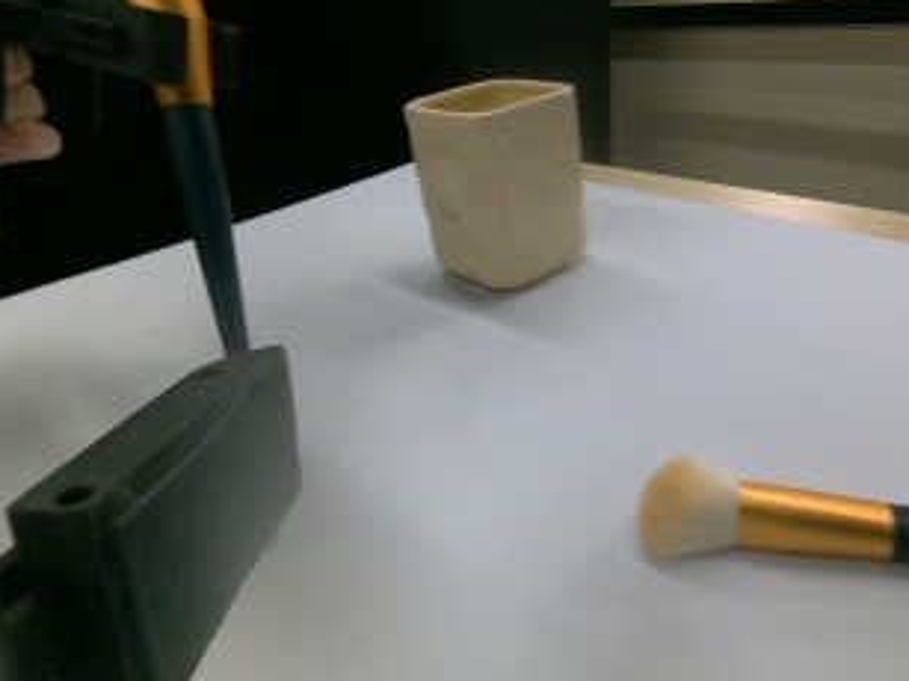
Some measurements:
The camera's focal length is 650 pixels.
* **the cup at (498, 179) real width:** 96 mm
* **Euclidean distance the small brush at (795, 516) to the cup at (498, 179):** 229 mm
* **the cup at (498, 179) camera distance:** 349 mm
